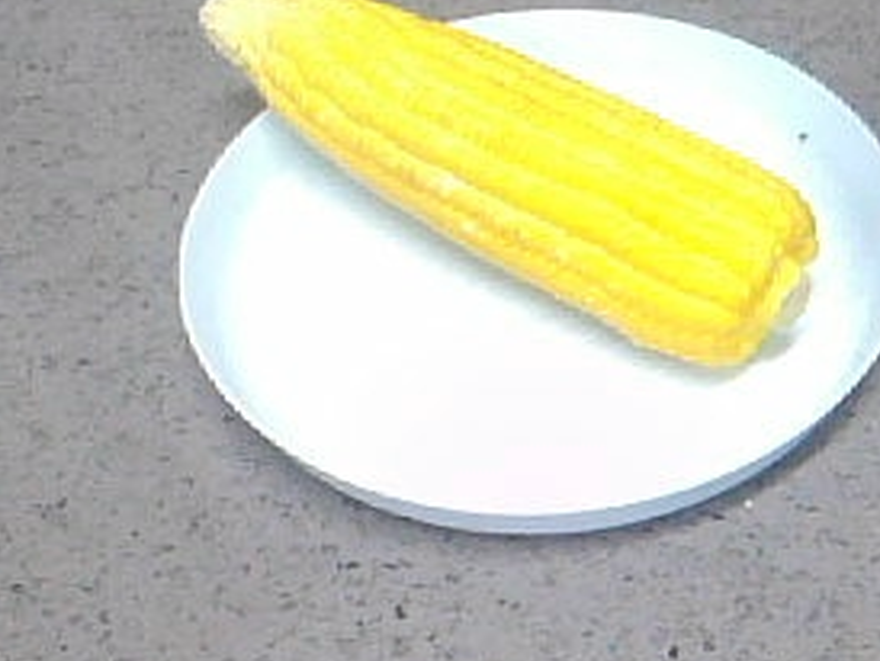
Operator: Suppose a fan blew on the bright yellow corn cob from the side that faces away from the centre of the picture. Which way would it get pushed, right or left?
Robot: Left.
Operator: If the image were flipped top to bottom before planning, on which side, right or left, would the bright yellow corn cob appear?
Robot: Right.
